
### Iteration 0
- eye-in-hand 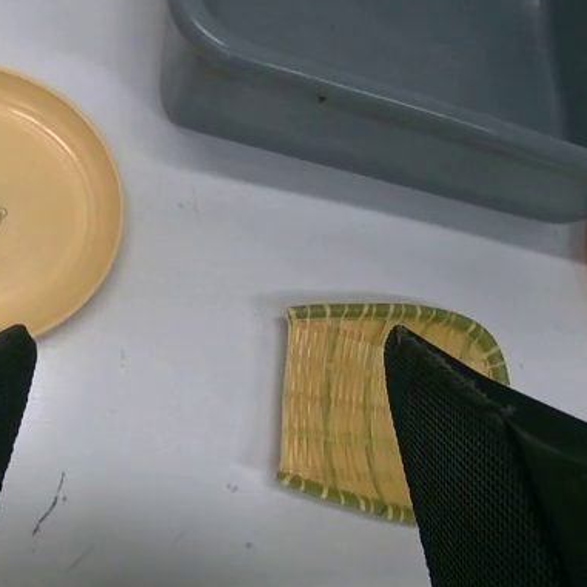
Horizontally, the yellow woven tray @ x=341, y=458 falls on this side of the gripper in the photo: right

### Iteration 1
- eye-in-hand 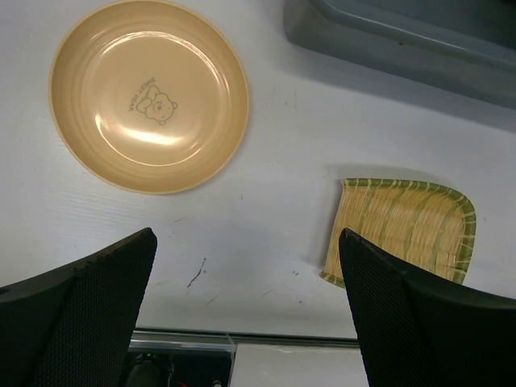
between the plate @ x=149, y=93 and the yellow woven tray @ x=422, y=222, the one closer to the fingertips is the plate.

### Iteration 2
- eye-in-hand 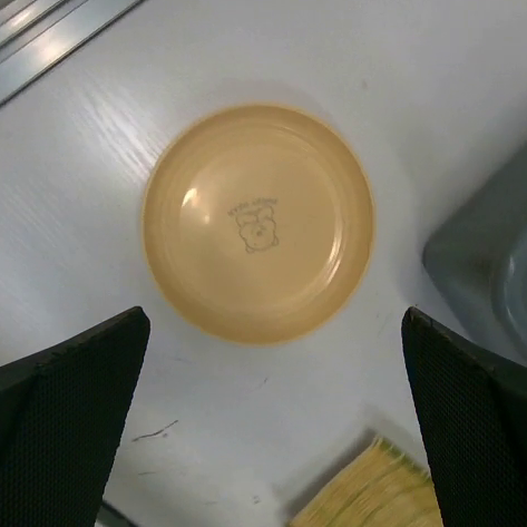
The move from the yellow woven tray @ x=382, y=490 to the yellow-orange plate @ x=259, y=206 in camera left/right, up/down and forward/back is 12 centimeters to the left, 28 centimeters up and 7 centimeters back.
